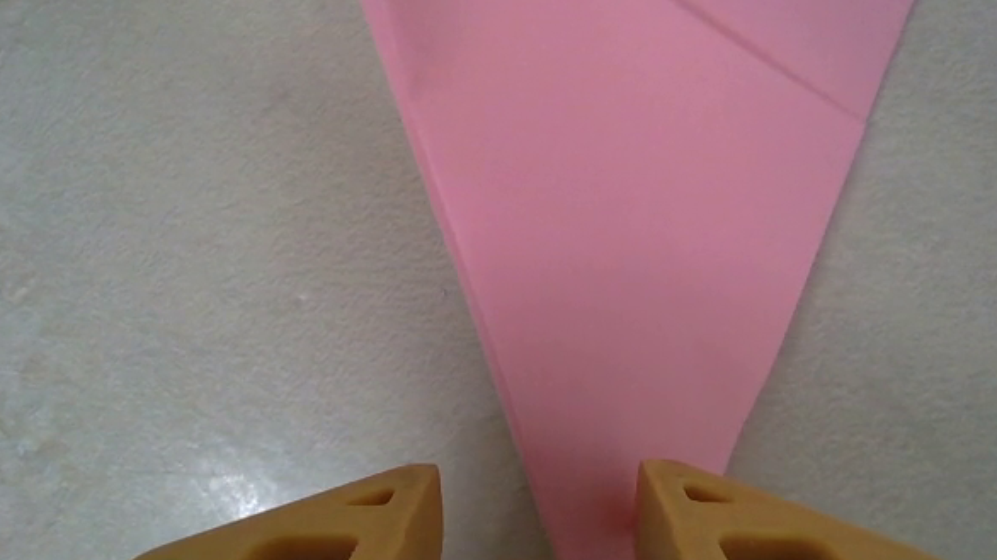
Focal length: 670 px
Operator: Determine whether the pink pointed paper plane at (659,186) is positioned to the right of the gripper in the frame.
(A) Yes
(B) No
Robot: (A) Yes
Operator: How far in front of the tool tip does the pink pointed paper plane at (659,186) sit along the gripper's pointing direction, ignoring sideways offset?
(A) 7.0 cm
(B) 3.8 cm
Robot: (B) 3.8 cm
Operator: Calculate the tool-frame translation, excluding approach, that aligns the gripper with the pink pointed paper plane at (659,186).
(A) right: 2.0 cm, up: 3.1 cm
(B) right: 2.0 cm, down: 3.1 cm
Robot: (A) right: 2.0 cm, up: 3.1 cm
